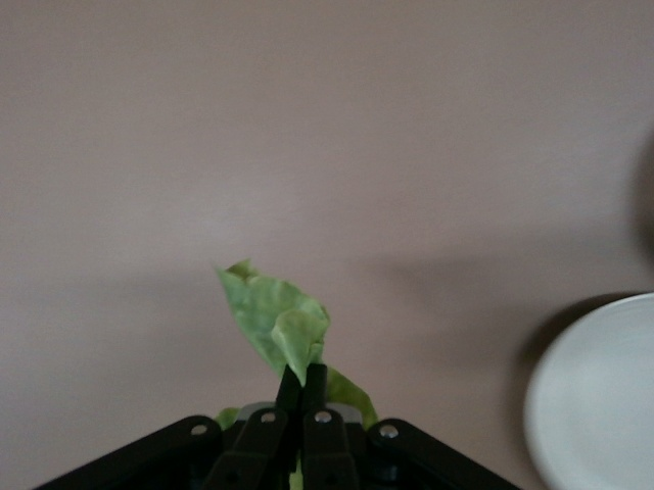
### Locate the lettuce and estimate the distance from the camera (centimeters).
<275, 322>, 16 cm

